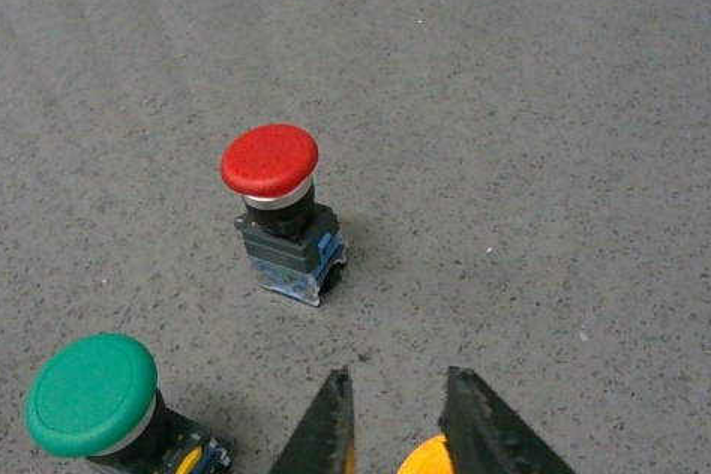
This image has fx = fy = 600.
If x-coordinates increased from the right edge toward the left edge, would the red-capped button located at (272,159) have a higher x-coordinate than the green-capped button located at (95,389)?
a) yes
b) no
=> b)
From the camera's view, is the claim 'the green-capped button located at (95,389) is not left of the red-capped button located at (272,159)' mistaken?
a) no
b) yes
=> b)
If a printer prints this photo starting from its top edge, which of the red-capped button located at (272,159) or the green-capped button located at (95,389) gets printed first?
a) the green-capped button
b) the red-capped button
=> b)
